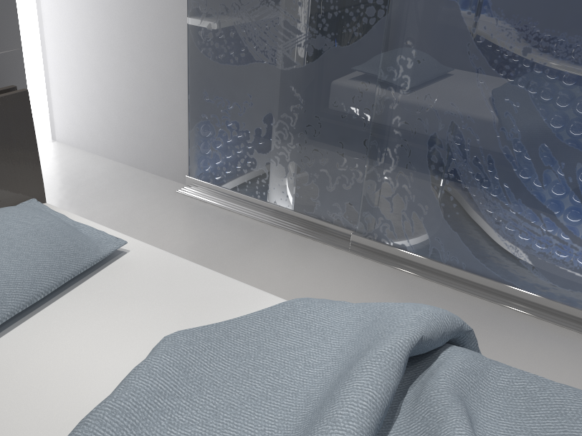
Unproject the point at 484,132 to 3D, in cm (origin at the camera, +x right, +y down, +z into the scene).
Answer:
(76, -33, 251)

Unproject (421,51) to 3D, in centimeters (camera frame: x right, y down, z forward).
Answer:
(51, -65, 252)

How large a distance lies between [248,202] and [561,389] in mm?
2056

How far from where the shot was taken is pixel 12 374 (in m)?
1.49

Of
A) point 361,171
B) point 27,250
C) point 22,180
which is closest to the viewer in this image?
point 27,250

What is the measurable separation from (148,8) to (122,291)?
1.88 meters

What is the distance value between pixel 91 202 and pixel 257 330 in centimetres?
188

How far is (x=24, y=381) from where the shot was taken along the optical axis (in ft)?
4.84

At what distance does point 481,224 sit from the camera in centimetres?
265

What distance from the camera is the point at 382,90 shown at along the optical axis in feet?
8.75

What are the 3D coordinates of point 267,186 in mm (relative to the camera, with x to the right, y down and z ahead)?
(-118, -158, 3197)

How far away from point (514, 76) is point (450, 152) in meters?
0.39

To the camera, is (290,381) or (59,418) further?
(290,381)

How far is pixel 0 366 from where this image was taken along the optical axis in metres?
1.52

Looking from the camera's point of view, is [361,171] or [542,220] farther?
[361,171]

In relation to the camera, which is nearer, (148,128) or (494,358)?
(494,358)

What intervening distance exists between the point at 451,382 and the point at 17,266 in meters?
1.17

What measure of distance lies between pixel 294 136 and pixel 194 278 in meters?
1.26

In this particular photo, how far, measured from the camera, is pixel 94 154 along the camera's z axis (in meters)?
3.82

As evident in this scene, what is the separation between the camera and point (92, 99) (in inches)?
144

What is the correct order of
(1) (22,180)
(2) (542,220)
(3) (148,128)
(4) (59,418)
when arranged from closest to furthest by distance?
(4) (59,418) < (1) (22,180) < (2) (542,220) < (3) (148,128)

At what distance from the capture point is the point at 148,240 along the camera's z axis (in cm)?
295

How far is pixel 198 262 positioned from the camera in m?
2.81
